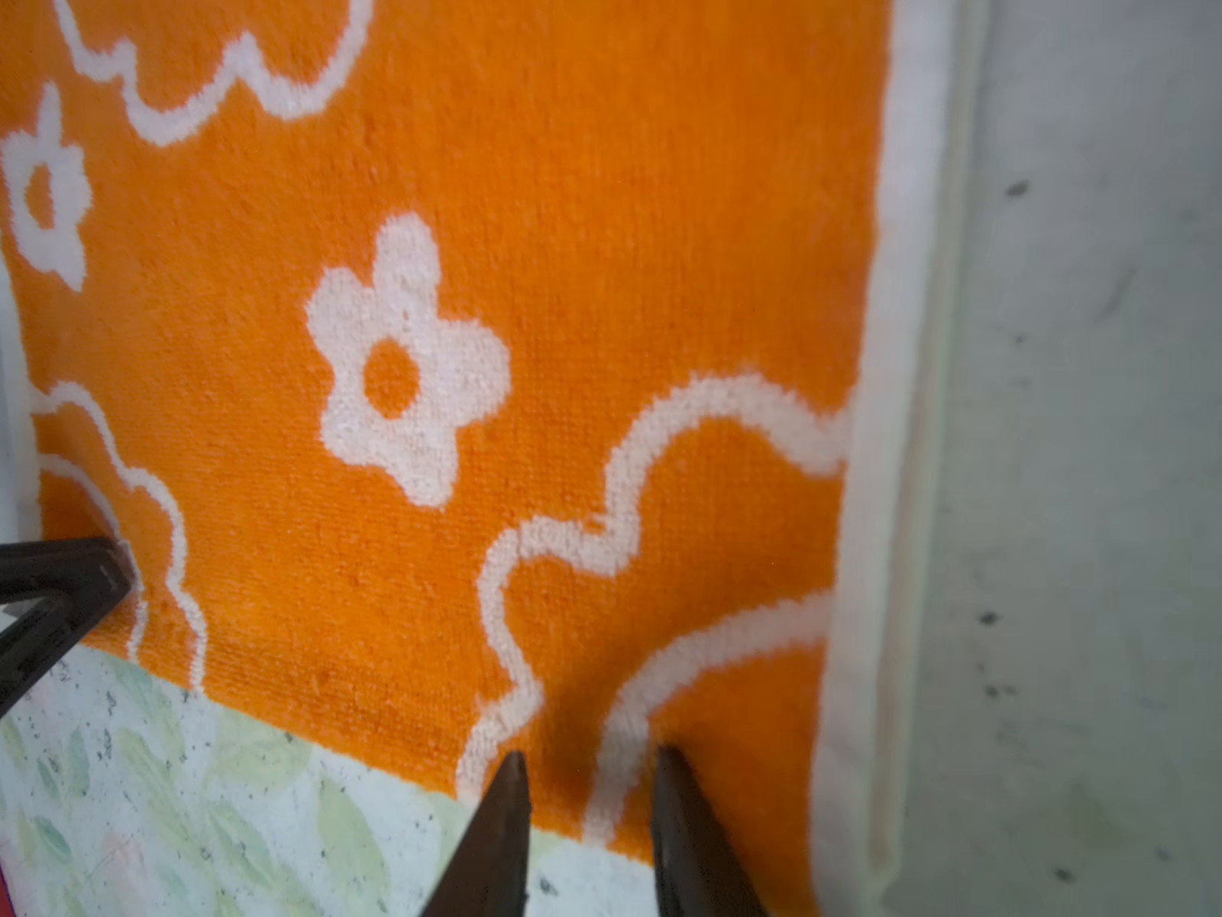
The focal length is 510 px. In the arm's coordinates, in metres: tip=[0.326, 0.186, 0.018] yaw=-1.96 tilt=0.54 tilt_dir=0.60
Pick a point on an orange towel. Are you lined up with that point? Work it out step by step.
Orange towel: at (440, 272)
Spot straight below the gripper: (595, 764)
Offset right in the picture ≈ -0.031 m
Offset up in the picture ≈ 0.086 m
Picture right, in the arm's axes = (cos(yaw), sin(yaw)) = (cos(-1.96), sin(-1.96)) = (-0.379, -0.925)
Picture up, in the arm's axes = (-sin(yaw), cos(yaw)) = (0.925, -0.379)
Move = offset right × picture right + offset up × picture up = -0.031 × (-0.379, -0.925) + 0.086 × (0.925, -0.379) = (0.091, -0.004) m
Goal = tip + move = (0.326, 0.186) + (0.091, -0.004) = (0.417, 0.182) m
Length of the move = √(0.091² + (-0.004)²) = 0.091 m
Lined up (within 0.02 m)? 0.091 ≥ 0.02, so no
